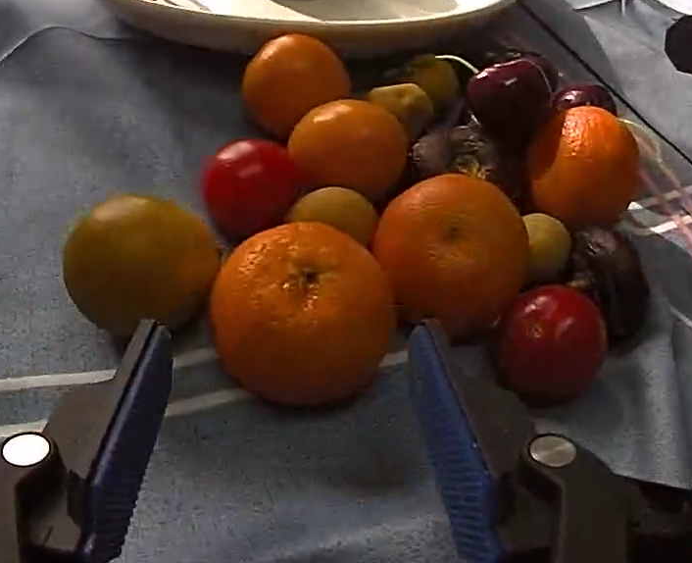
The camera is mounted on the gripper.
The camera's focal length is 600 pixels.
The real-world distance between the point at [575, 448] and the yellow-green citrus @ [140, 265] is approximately 4.2 inches.
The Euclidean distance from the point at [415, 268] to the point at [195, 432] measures 2.7 inches.
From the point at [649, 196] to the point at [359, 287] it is 5.9 inches.
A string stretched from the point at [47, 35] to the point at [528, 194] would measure 8.1 inches.
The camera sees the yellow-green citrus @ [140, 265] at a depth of 5.6 inches.
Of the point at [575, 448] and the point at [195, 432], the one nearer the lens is the point at [575, 448].
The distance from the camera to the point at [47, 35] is 8.7 inches.
